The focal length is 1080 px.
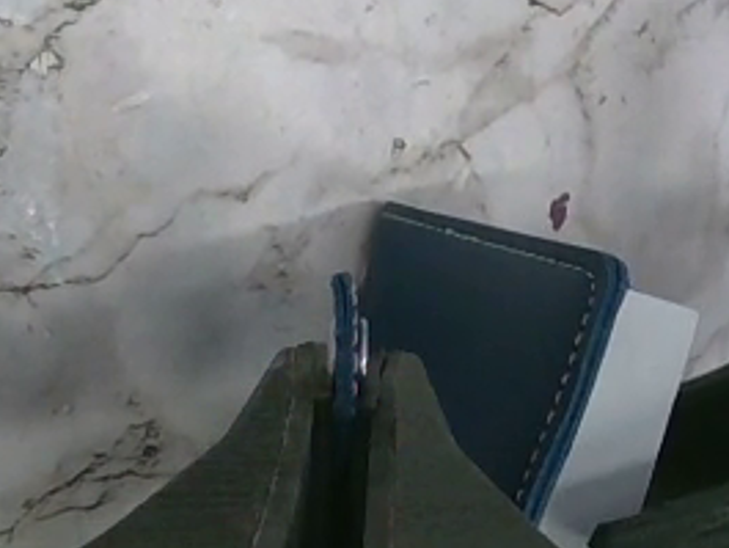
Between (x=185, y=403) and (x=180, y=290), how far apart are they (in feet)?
0.072

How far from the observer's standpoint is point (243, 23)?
188 mm

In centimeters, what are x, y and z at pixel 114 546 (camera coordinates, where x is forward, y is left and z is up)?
(8.3, 1.9, -2.1)

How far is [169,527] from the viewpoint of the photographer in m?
0.086

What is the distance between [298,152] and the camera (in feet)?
0.668

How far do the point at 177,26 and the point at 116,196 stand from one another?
1.18 inches

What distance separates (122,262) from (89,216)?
0.42 inches

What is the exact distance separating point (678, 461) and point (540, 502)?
85 millimetres

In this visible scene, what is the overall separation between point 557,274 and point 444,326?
2.8cm

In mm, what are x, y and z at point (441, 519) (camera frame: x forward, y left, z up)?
(87, -6, -20)

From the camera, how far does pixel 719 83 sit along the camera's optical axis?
0.304 meters

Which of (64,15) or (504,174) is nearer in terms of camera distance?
(64,15)

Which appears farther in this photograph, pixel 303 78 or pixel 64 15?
pixel 303 78

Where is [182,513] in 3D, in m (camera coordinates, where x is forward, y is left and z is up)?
(0.089, 0.015, -0.019)

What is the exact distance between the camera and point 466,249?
196 millimetres

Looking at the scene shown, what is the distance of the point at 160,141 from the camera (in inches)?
7.18

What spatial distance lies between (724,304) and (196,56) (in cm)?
21.5

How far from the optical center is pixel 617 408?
7.18 inches

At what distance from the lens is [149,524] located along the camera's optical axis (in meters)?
0.087

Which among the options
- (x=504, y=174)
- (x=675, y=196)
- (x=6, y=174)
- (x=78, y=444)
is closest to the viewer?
(x=6, y=174)

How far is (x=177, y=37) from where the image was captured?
0.180m

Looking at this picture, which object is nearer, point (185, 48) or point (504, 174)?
point (185, 48)

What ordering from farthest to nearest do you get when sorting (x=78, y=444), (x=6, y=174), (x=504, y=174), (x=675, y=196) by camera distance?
(x=675, y=196)
(x=504, y=174)
(x=78, y=444)
(x=6, y=174)
